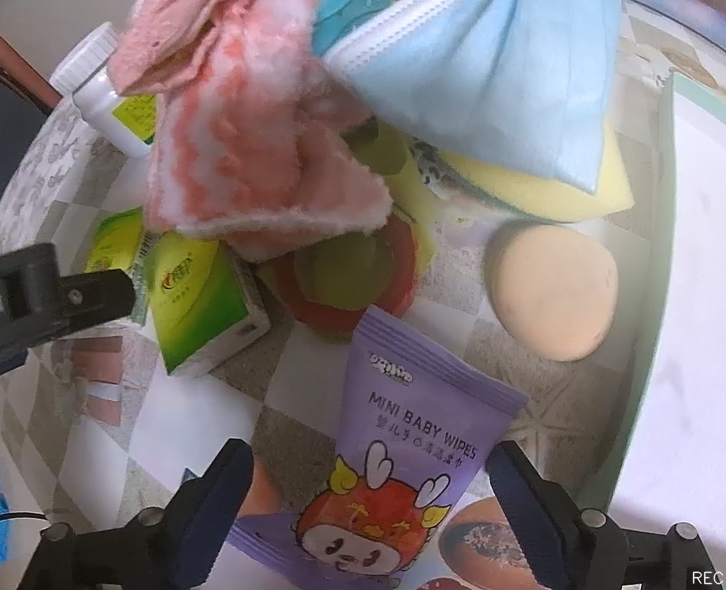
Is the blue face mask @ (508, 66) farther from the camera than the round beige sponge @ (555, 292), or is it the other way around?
The round beige sponge
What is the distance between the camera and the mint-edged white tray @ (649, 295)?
0.104m
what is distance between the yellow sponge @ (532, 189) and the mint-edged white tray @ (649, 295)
0.062m
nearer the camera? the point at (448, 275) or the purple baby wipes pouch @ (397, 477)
The purple baby wipes pouch @ (397, 477)
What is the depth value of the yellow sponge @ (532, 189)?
0.102m
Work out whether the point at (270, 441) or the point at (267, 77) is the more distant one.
The point at (270, 441)
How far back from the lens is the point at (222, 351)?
0.135m
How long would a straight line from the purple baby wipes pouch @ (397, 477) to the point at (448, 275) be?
0.078m
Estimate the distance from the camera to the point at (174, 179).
0.096m
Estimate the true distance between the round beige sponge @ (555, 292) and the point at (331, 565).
0.112m
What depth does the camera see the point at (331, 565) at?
0.084m
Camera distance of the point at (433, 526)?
0.089m
